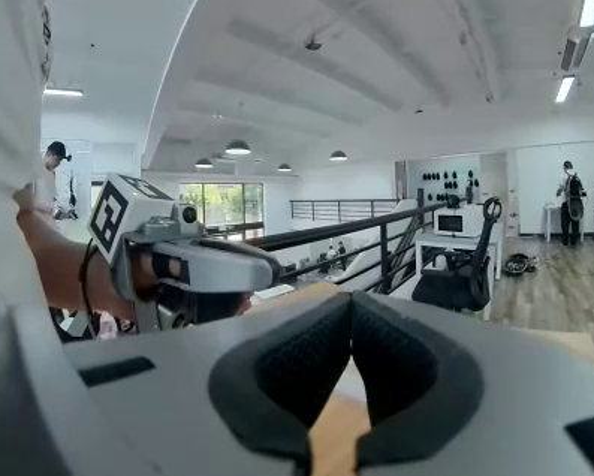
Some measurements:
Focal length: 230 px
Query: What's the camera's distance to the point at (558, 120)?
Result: The range from the camera to the point at (558, 120) is 2317 mm.
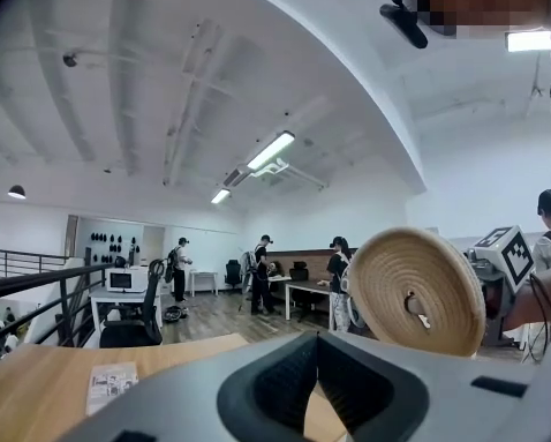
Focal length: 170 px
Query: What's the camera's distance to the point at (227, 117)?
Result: The range from the camera to the point at (227, 117) is 2823 mm.
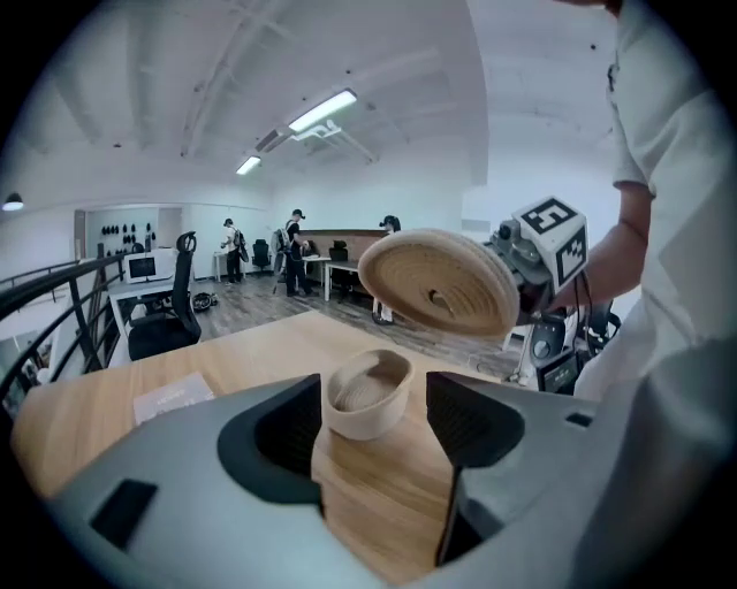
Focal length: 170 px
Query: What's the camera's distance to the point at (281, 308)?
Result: The range from the camera to the point at (281, 308) is 2703 mm.
